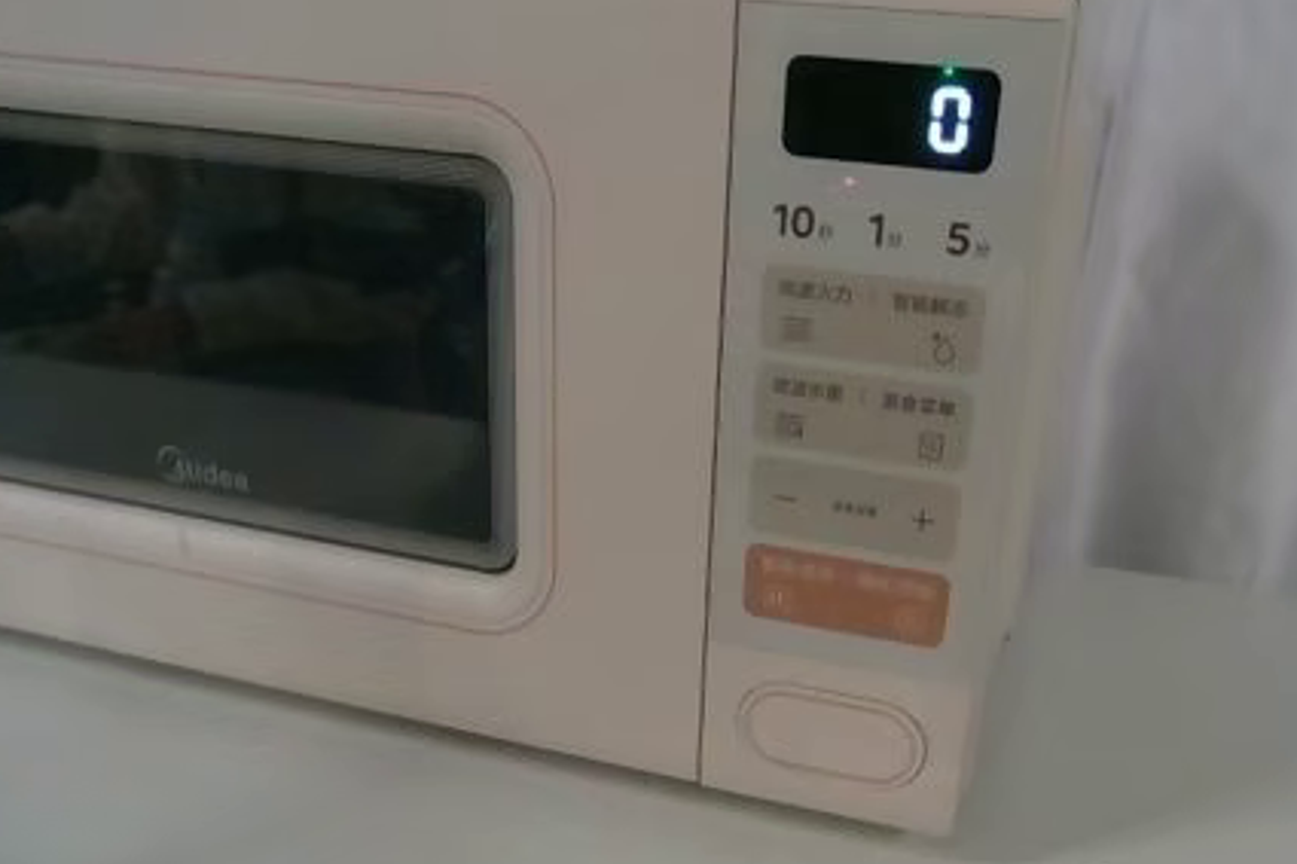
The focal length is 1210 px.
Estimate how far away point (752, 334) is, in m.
0.319
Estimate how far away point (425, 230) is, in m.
0.339
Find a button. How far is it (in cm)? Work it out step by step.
Location: (807, 731)
Endpoints: (739, 714), (924, 753)
Size in pixels = sqrt((924 - 739)**2 + (753 - 714)**2) = 189 px
Actual size ~ 5.6 cm
Distance = focal length * actual size / size in pixels = 1210 * 5.6 / 189 = 35.9 cm
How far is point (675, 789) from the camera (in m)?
0.395
